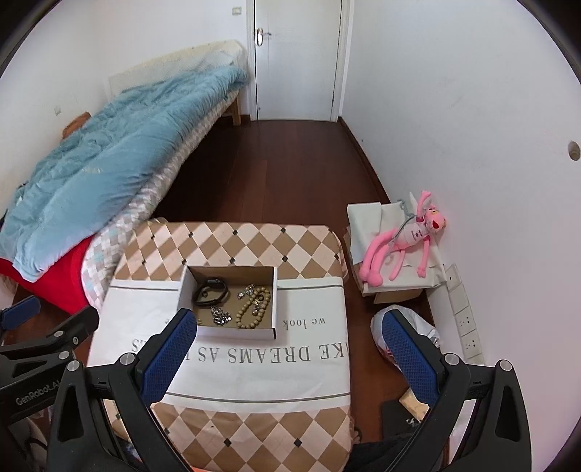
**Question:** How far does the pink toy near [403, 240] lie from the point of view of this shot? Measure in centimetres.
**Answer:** 80.5

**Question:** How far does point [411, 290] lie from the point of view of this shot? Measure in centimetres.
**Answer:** 78.1

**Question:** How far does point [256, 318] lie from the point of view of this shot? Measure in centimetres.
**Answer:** 41.2

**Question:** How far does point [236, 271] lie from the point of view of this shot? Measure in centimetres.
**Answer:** 42.1

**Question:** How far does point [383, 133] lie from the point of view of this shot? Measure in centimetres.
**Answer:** 117.8

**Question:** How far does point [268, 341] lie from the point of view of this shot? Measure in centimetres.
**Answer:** 39.2

